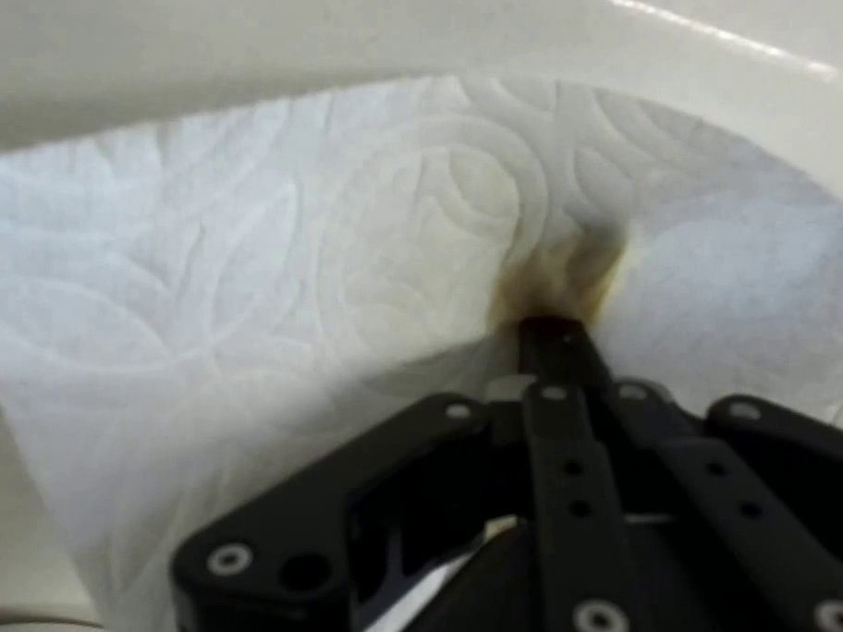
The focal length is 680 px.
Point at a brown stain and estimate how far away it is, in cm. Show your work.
Pixel: (558, 281)
Edge pixels: (497, 280), (617, 274)
Size in the image = √((617 - 497)² + (280 - 274)²) = 120 px
Physical size ≈ 2.7 cm
Distance from the camera = focal length · physical size / size in the image = 680 · 2.7 / 120 = 15.3 cm
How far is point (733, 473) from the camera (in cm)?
9.6
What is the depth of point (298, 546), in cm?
8.8
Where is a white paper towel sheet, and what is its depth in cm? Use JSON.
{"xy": [218, 270], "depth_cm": 13.4}
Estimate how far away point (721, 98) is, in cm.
13.7
